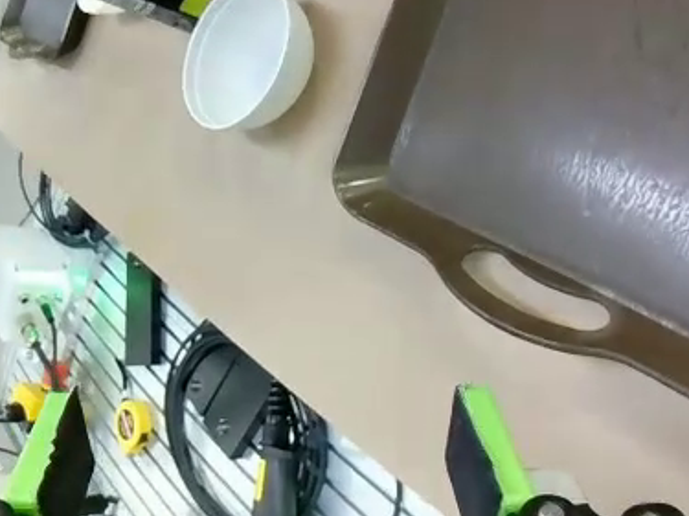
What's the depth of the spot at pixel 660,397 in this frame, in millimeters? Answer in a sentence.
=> The distance between the lens and the spot at pixel 660,397 is 286 mm.
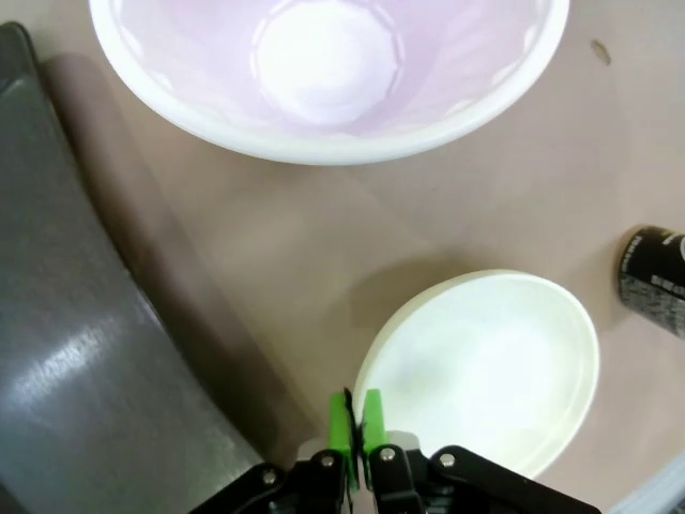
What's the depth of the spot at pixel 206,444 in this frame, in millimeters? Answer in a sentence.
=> The distance between the lens and the spot at pixel 206,444 is 186 mm.
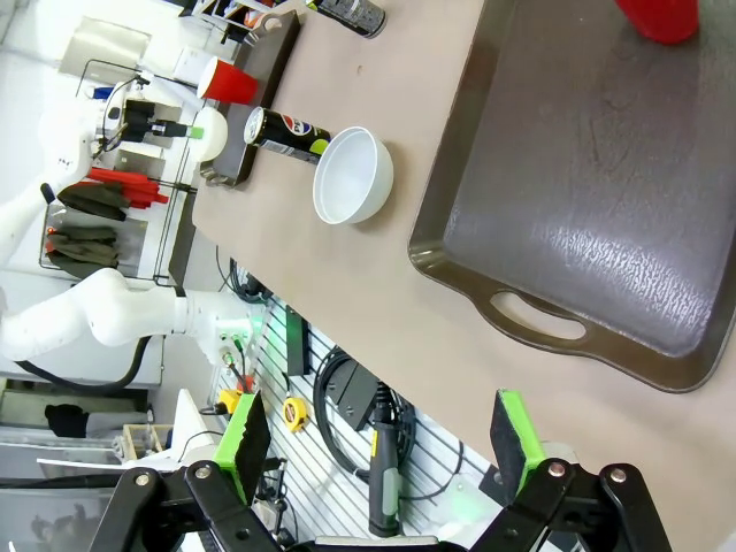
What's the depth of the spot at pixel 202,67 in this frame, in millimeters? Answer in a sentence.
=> The distance between the lens and the spot at pixel 202,67 is 3344 mm.
